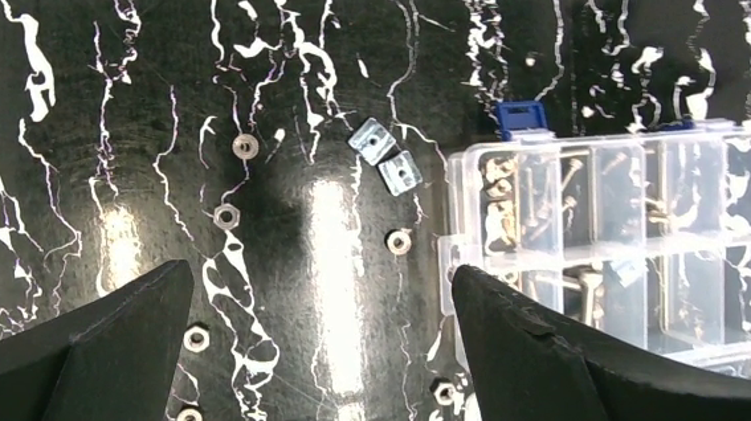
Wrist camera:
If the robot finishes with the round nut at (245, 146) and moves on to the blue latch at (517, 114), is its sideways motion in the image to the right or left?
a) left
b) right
b
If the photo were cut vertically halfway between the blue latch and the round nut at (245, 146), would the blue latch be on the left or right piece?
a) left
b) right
b
